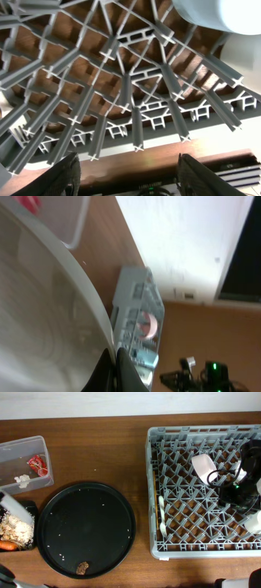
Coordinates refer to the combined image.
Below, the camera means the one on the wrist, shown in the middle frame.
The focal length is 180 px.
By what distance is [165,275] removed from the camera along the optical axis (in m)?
1.001

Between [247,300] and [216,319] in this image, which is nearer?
[247,300]

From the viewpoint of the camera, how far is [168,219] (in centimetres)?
61.9

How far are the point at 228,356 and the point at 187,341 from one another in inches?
9.40

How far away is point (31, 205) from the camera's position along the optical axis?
0.258 meters

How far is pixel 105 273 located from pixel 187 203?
0.329 metres

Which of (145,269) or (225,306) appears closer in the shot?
(145,269)

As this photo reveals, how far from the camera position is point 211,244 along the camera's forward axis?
2.287 ft

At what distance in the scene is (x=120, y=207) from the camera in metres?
0.607

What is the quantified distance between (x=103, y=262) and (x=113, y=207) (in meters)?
0.179

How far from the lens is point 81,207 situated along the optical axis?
258 mm

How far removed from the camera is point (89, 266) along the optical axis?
46.5 centimetres

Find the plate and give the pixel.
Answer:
[2, 305]

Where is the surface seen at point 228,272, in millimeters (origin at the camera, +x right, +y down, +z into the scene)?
(448, -99, 847)

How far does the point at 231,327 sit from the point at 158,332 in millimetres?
501

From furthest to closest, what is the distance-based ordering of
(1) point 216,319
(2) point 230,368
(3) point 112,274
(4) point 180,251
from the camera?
1. (1) point 216,319
2. (2) point 230,368
3. (4) point 180,251
4. (3) point 112,274

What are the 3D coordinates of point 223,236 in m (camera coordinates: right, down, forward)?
(0.327, -0.203, 0.649)

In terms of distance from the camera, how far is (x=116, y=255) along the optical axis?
0.609 meters
